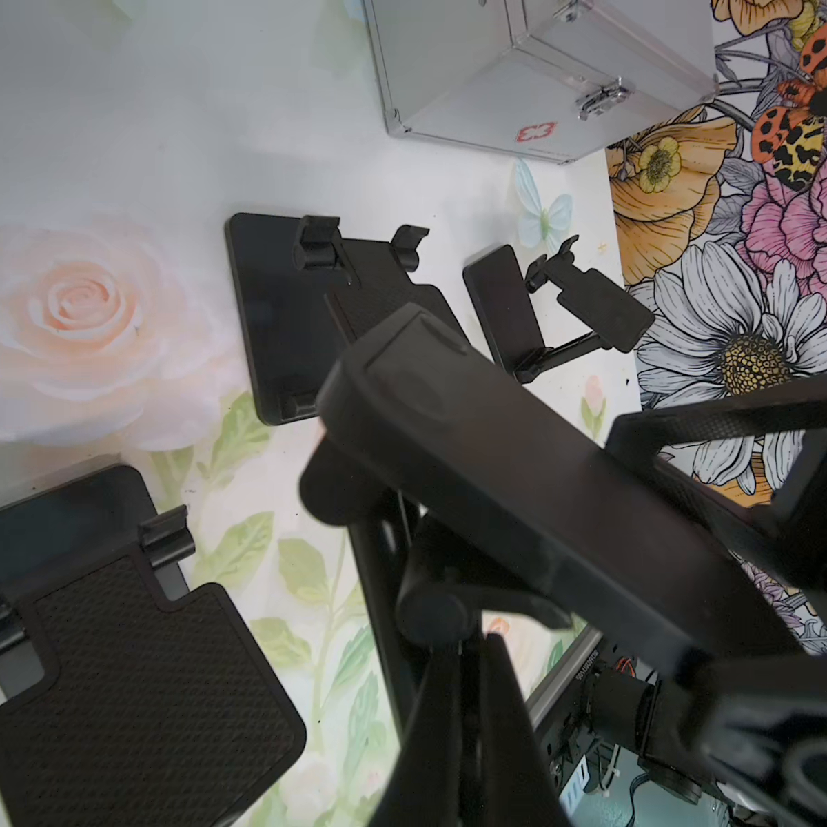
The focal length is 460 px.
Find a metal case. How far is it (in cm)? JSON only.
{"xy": [541, 78], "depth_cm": 31.1}
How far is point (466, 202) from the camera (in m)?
0.410
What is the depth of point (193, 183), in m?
0.256
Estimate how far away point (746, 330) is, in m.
0.614
